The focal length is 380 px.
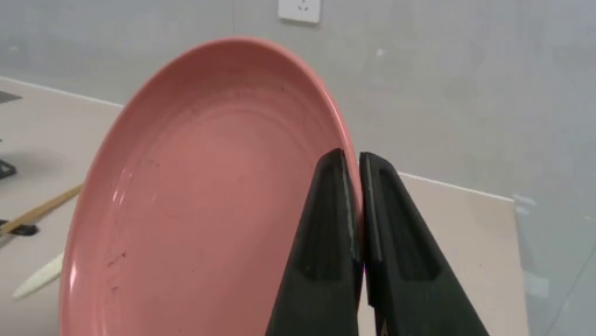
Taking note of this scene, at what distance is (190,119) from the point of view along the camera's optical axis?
0.202m

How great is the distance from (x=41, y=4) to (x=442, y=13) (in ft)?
3.224

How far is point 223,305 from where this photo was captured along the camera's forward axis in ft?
0.539

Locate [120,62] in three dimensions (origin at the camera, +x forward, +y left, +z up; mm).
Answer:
(1002, 447, 267)

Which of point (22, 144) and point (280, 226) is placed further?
point (22, 144)

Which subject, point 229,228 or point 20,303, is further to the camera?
point 20,303

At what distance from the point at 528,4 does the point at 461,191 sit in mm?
364

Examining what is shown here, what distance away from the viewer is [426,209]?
2.348 ft

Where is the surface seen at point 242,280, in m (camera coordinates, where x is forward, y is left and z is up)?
(0.162, 0.023, -0.047)

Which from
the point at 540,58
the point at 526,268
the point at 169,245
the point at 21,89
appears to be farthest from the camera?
the point at 21,89

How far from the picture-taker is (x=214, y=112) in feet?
0.635

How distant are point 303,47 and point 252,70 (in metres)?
0.639

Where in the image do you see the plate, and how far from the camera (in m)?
(198, 198), 0.190 m

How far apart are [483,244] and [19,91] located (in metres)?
1.316

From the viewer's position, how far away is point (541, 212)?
733mm

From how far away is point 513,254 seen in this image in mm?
615

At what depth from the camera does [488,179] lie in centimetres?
74.8

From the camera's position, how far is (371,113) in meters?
0.787
